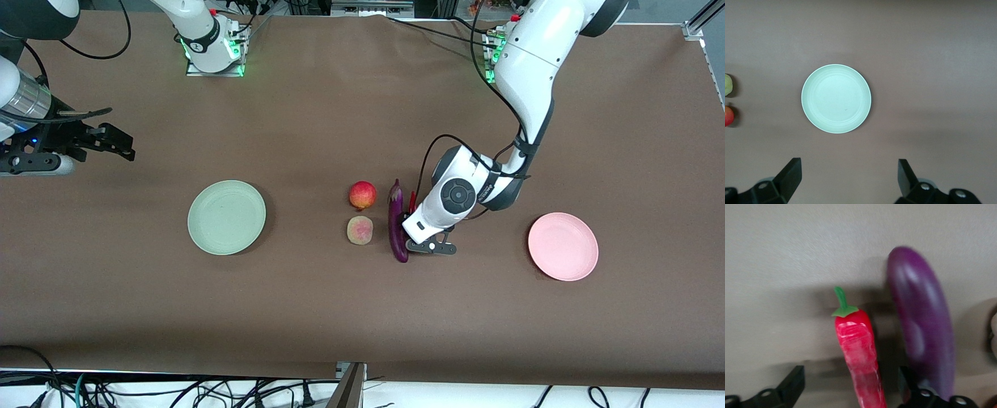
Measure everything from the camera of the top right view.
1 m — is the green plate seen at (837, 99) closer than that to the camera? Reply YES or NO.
YES
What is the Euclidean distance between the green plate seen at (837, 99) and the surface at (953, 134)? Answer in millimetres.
417 mm
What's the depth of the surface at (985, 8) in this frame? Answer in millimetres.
500 mm
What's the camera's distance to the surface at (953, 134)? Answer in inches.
22.1 in
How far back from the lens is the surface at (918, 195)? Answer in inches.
3.8 in
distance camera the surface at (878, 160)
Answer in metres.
0.584 m
